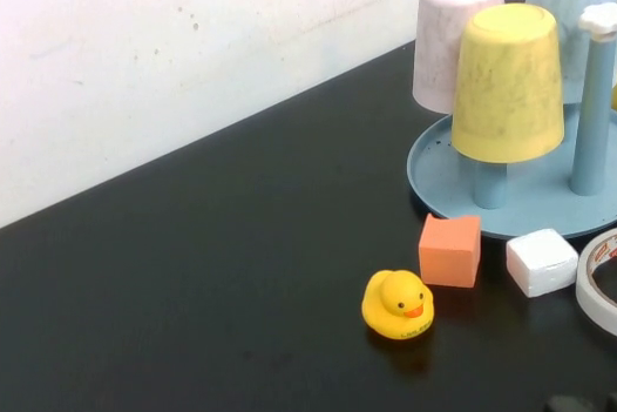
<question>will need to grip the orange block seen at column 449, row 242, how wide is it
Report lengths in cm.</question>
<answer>~4.0 cm</answer>
